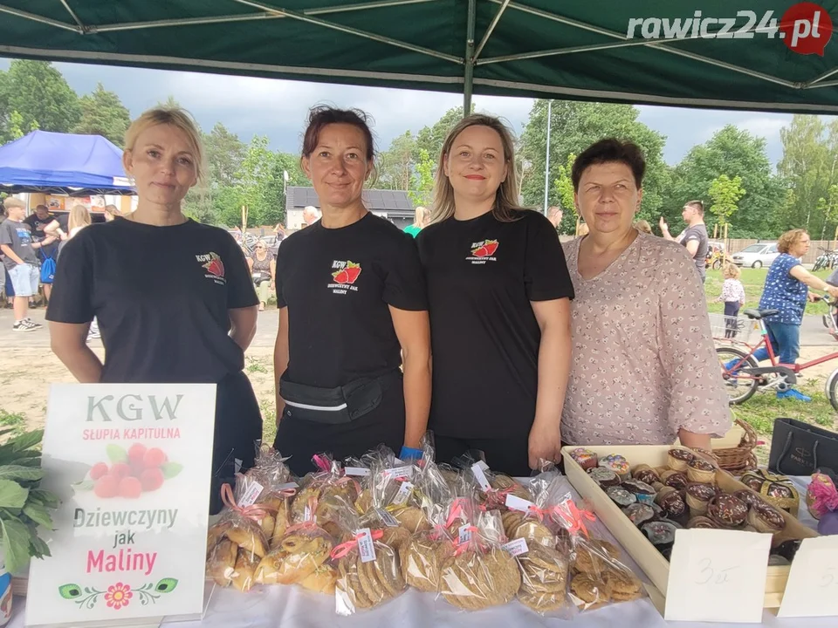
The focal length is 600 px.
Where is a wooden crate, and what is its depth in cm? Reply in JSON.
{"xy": [641, 541], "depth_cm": 96.7}
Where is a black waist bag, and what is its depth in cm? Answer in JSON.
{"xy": [335, 399], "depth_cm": 139.5}
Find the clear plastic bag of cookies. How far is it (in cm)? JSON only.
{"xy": [595, 562], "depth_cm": 95.6}
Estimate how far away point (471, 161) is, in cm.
150.1
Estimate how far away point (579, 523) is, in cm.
99.4
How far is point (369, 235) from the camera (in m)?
1.424
